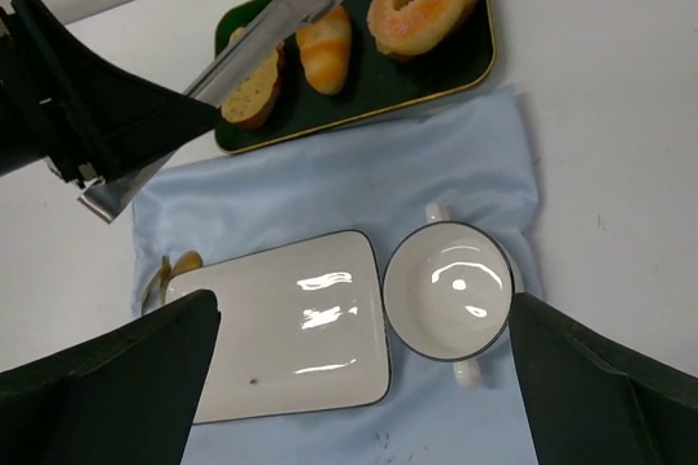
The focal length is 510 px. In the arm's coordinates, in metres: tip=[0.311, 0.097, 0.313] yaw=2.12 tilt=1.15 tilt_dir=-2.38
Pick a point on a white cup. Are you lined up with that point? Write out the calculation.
White cup: at (452, 282)
Where the gripper would land if lowered vertically: (533, 338)
Offset right in the picture ≈ -0.059 m
Offset up in the picture ≈ 0.044 m
Picture right, in the arm's axes = (cos(yaw), sin(yaw)) = (cos(2.12), sin(2.12)) = (-0.522, 0.853)
Picture up, in the arm's axes = (-sin(yaw), cos(yaw)) = (-0.853, -0.522)
Move = offset right * picture right + offset up * picture up = -0.059 * (-0.522, 0.853) + 0.044 * (-0.853, -0.522) = (-0.007, -0.073) m
Target = tip + move = (0.311, 0.097) + (-0.007, -0.073) = (0.304, 0.024) m
Distance to move = sqrt((-0.007)^2 + (-0.073)^2) = 0.073 m
Lined up (within 0.02 m)? 0.073 >= 0.02, so no
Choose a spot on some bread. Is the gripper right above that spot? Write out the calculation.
Bread: at (324, 42)
Where the gripper would land if lowered vertically: (533, 338)
Offset right in the picture ≈ -0.173 m
Offset up in the picture ≈ 0.286 m
Picture right, in the arm's axes = (cos(yaw), sin(yaw)) = (cos(2.12), sin(2.12)) = (-0.522, 0.853)
Picture up, in the arm's axes = (-sin(yaw), cos(yaw)) = (-0.853, -0.522)
Move = offset right * picture right + offset up * picture up = -0.173 * (-0.522, 0.853) + 0.286 * (-0.853, -0.522) = (-0.154, -0.297) m
Target = tip + move = (0.311, 0.097) + (-0.154, -0.297) = (0.157, -0.200) m
Distance to move = sqrt((-0.154)^2 + (-0.297)^2) = 0.335 m
Lined up (within 0.02 m)? 0.335 >= 0.02, so no
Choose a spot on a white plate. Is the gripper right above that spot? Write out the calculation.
White plate: at (301, 340)
Where the gripper would land if lowered vertically: (533, 338)
Offset right in the picture ≈ -0.208 m
Offset up in the picture ≈ -0.001 m
Picture right, in the arm's axes = (cos(yaw), sin(yaw)) = (cos(2.12), sin(2.12)) = (-0.522, 0.853)
Picture up, in the arm's axes = (-sin(yaw), cos(yaw)) = (-0.853, -0.522)
Move = offset right * picture right + offset up * picture up = -0.208 * (-0.522, 0.853) + (-0.001) * (-0.853, -0.522) = (0.109, -0.177) m
Target = tip + move = (0.311, 0.097) + (0.109, -0.177) = (0.420, -0.080) m
Distance to move = sqrt(0.109^2 + (-0.177)^2) = 0.208 m
Lined up (within 0.02 m)? 0.208 >= 0.02, so no
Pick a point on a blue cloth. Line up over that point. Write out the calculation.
Blue cloth: at (431, 457)
Where the gripper would land if lowered vertically: (533, 338)
Offset right in the picture ≈ -0.088 m
Offset up in the picture ≈ -0.096 m
Picture right, in the arm's axes = (cos(yaw), sin(yaw)) = (cos(2.12), sin(2.12)) = (-0.522, 0.853)
Picture up, in the arm's axes = (-sin(yaw), cos(yaw)) = (-0.853, -0.522)
Move = offset right * picture right + offset up * picture up = -0.088 * (-0.522, 0.853) + (-0.096) * (-0.853, -0.522) = (0.128, -0.025) m
Target = tip + move = (0.311, 0.097) + (0.128, -0.025) = (0.439, 0.072) m
Distance to move = sqrt(0.128^2 + (-0.025)^2) = 0.130 m
Already lined up (within 0.02 m)? 0.130 >= 0.02, so no
